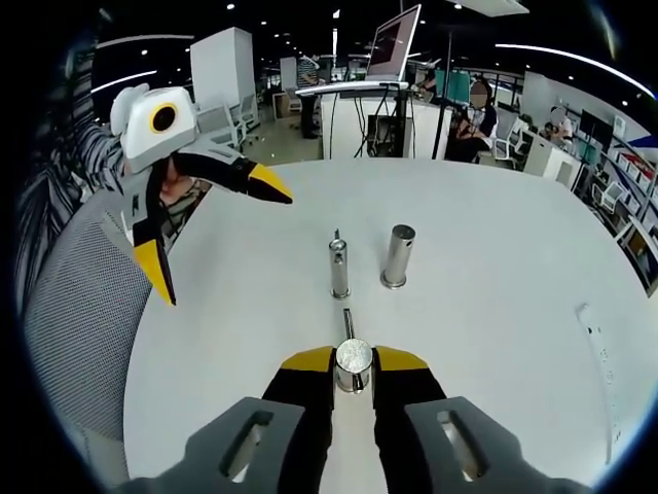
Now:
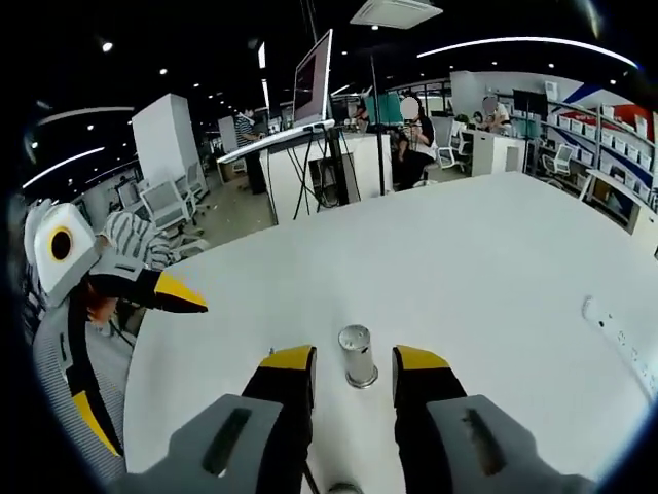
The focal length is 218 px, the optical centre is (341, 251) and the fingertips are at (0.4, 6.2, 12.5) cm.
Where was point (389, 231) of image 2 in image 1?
[437, 188]
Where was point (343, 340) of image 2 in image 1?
[395, 231]
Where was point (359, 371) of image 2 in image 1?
[394, 271]
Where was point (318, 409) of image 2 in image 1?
[350, 292]
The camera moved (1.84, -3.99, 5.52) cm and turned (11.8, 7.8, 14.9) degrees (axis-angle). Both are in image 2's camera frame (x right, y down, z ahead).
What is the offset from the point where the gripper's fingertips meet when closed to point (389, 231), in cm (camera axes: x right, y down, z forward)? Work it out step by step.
Match in image 1: (437, 188)
Lens distortion: too large to triangulate
Depth ≈ 34.3 cm
Right of the camera ≈ 7.6 cm
Down from the camera ≈ -3.3 cm
From the fingertips = (right, down, depth) - fingertips = (7.6, -3.3, 34.3) - (0.4, 6.2, 12.5) = (7.2, -9.5, 21.8) cm
Between the fingers? no
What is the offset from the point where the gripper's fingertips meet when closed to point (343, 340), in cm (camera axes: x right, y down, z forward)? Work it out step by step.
Match in image 1: (395, 231)
Lens distortion: too large to triangulate
Depth ≈ 12.1 cm
Right of the camera ≈ 0.1 cm
Down from the camera ≈ 5.3 cm
From the fingertips = (right, down, depth) - fingertips = (0.1, 5.3, 12.1) - (0.4, 6.2, 12.5) = (-0.3, -0.9, -0.4) cm
Between the fingers? yes
